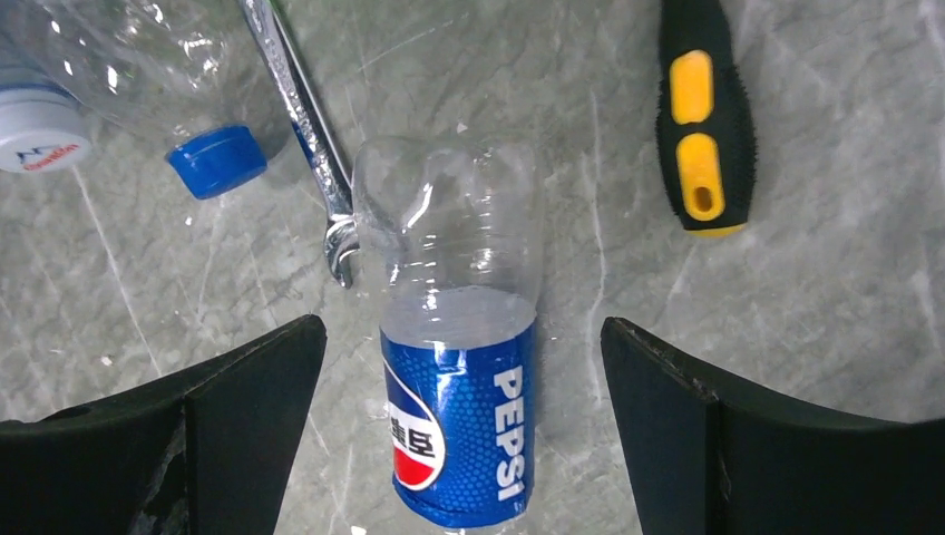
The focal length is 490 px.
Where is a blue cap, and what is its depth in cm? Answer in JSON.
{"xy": [217, 161], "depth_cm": 17.4}
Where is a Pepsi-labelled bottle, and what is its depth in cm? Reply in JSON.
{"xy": [447, 192], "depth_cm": 19.9}
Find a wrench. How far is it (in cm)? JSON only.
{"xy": [270, 38], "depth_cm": 18.9}
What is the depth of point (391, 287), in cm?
21.3
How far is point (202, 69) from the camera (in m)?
0.199
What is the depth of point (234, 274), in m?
0.224
